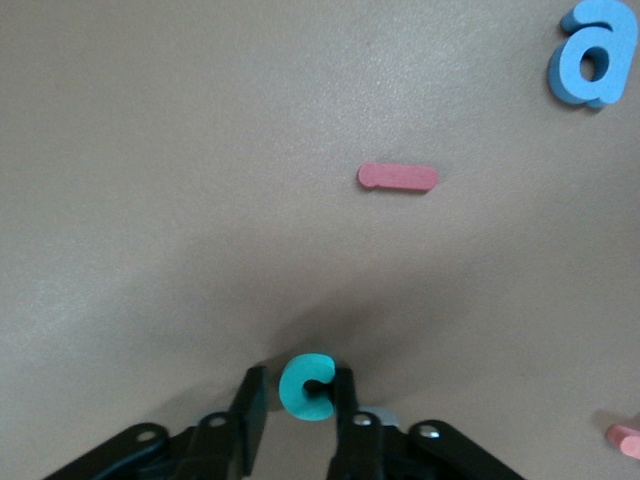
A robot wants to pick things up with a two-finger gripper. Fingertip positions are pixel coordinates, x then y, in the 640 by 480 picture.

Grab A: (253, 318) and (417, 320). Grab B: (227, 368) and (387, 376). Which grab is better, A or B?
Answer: B

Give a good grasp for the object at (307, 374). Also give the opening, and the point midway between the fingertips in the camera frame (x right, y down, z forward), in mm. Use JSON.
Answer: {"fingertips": [[256, 378], [357, 380]], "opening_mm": 40, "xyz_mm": [-7, 53, 153]}

